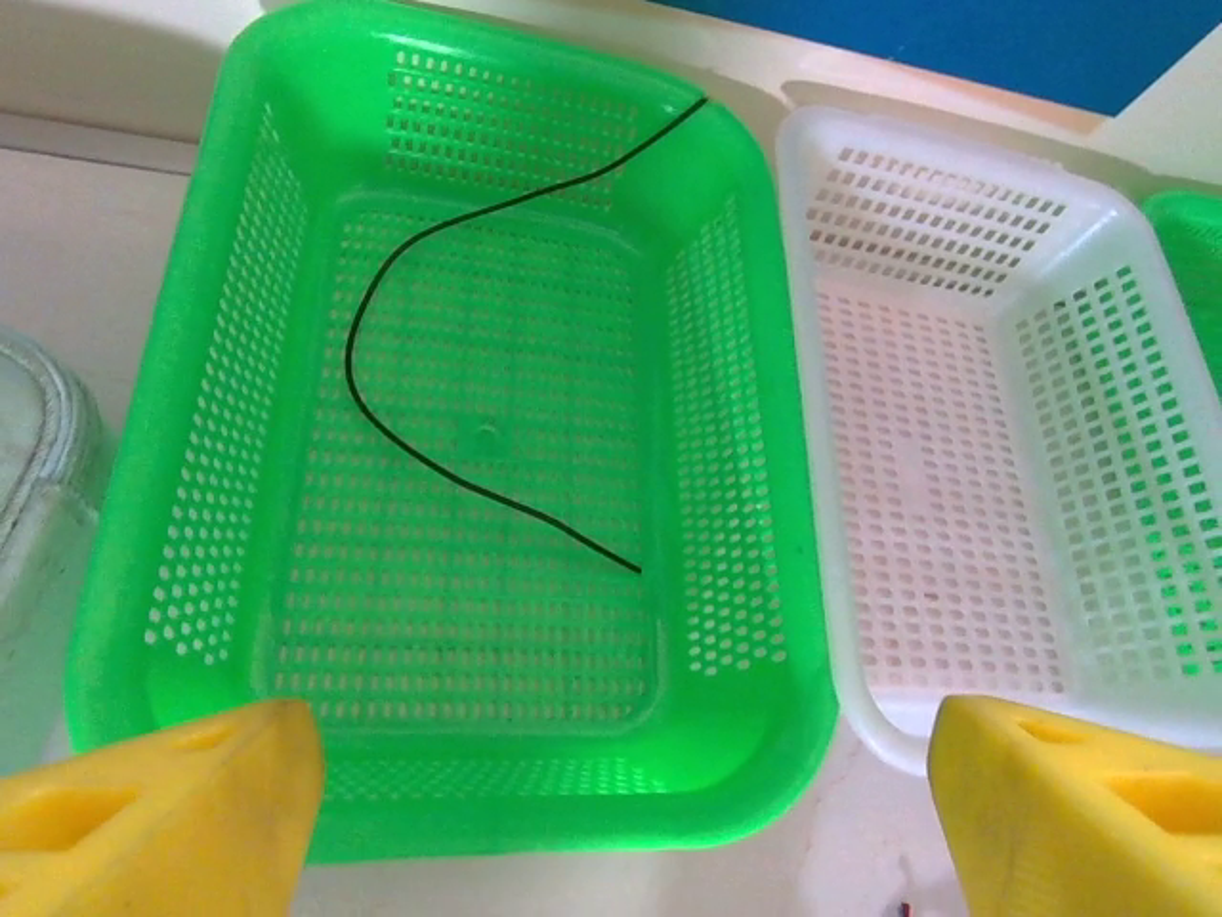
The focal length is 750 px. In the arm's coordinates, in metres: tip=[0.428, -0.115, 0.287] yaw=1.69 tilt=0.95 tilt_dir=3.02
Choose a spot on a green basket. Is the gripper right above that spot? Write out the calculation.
Green basket: at (583, 344)
Where the gripper would land: (457, 794)
Error right in the image ≈ 0.059 m
Error up in the image ≈ 0.239 m
Image right, in the arm's axes = (cos(yaw), sin(yaw)) = (cos(1.69), sin(1.69)) = (-0.119, 0.993)
Image up, in the arm's axes = (-sin(yaw), cos(yaw)) = (-0.993, -0.119)
Move = error right × image right + error up × image up = 0.059 × (-0.119, 0.993) + 0.239 × (-0.993, -0.119) = (-0.244, 0.030) m
New position = tip + move = (0.428, -0.115) + (-0.244, 0.030) = (0.184, -0.085) m
Length of the move = √((-0.244)² + 0.030²) = 0.246 m
Lined up (within 0.02 m)? 0.246 ≥ 0.02, so no
